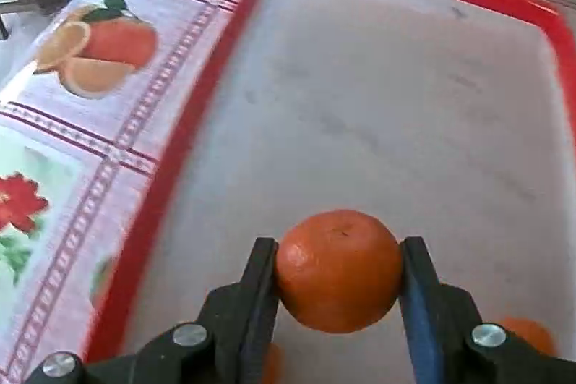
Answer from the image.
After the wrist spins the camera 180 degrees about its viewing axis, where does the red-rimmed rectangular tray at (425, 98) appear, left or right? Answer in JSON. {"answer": "left"}
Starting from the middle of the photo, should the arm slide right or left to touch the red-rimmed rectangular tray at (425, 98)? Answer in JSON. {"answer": "right"}
